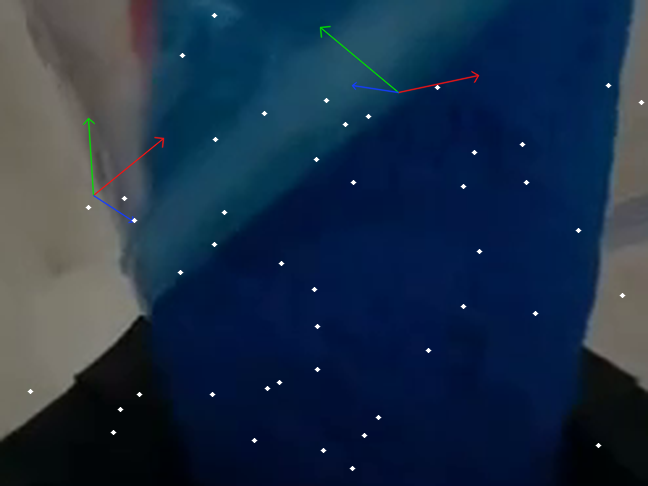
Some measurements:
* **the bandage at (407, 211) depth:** 67 mm
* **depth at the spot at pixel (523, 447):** 74 mm
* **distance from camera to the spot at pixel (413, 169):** 67 mm
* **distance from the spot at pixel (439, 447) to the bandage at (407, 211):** 19 mm
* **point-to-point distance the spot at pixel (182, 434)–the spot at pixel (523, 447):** 28 mm
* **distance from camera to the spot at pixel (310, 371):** 70 mm
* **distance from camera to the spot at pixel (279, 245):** 67 mm
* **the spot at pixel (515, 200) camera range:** 68 mm
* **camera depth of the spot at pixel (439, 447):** 71 mm
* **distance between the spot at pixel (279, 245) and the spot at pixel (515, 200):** 19 mm
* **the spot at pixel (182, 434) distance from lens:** 69 mm
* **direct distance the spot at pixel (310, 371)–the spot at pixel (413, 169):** 18 mm
